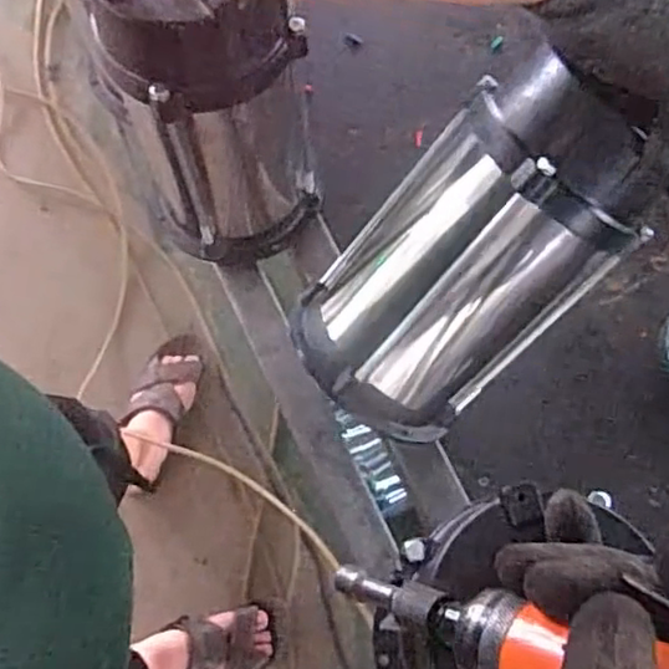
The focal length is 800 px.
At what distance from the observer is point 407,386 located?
1.739 feet

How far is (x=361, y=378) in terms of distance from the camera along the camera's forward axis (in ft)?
1.705

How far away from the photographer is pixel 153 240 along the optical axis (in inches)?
61.72

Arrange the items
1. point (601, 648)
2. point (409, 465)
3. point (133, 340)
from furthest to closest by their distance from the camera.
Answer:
point (133, 340) → point (409, 465) → point (601, 648)

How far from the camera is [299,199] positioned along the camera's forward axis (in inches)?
26.39

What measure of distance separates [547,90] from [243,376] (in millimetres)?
1107

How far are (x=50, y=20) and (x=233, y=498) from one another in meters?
1.046

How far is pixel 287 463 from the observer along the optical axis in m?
1.413

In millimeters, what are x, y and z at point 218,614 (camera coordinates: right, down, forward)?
(-188, 460, 1311)

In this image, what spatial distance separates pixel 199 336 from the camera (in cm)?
151.6

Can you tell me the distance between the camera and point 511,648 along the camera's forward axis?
0.910ft

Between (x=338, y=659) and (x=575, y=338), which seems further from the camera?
(x=338, y=659)

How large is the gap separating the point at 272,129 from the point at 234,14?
18.5 centimetres

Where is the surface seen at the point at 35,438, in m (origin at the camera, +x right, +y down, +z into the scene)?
(-0.126, 0.044, 0.345)

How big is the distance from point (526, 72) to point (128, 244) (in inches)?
48.08

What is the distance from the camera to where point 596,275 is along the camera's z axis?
0.501 m

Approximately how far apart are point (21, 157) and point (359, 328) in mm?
1311

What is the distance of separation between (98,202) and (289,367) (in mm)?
1060

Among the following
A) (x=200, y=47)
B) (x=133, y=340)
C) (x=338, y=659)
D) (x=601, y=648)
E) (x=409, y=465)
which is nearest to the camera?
(x=601, y=648)

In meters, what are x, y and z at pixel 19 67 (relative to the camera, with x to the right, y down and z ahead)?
(-0.650, -0.553, 1.699)

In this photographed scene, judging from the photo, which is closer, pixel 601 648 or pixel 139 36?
pixel 601 648

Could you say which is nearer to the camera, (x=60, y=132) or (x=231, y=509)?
(x=231, y=509)

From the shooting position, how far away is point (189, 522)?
137.9 cm
